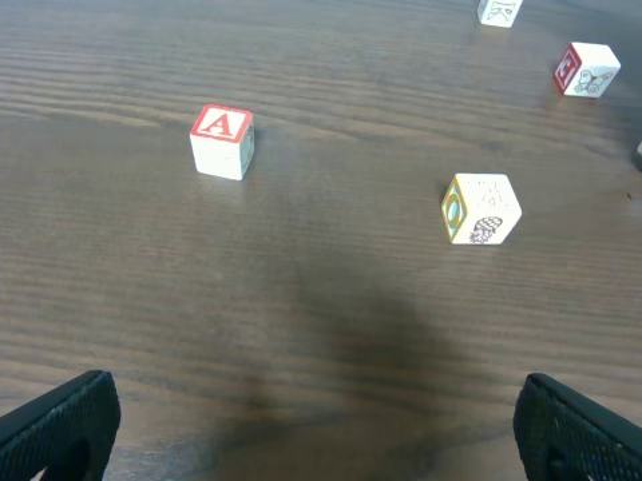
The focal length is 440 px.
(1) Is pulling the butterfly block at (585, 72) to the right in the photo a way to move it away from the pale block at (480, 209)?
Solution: Yes
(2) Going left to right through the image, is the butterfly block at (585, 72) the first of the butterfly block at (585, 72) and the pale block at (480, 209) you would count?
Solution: No
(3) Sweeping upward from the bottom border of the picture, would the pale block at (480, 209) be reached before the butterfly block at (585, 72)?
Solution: Yes
